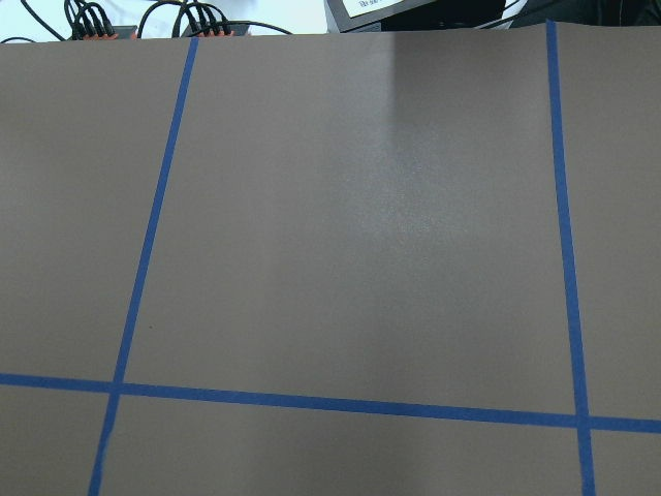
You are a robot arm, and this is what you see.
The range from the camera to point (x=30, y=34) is 0.741 m.
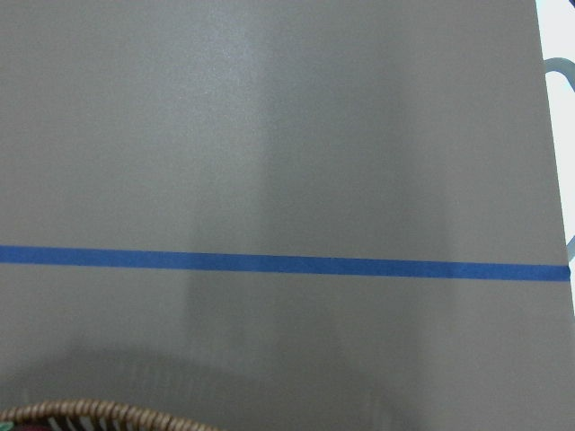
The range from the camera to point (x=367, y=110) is 0.278 m.
